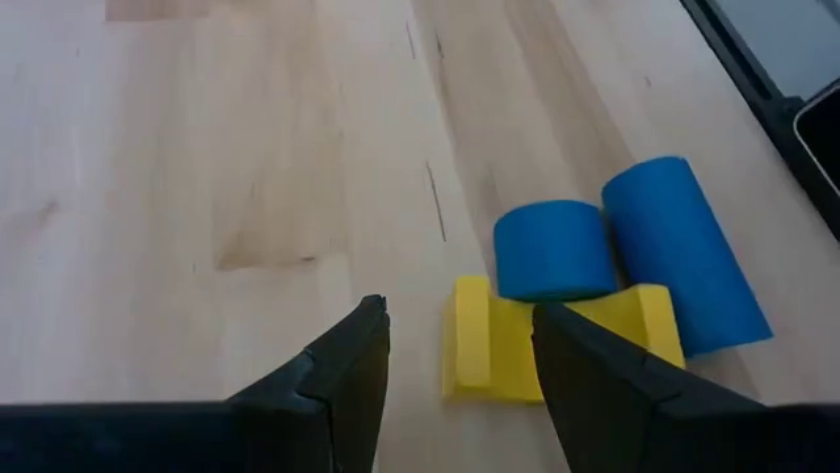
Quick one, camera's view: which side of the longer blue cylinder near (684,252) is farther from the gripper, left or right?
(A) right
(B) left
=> (A)
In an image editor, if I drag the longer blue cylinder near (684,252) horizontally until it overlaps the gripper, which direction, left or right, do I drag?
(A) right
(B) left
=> (B)
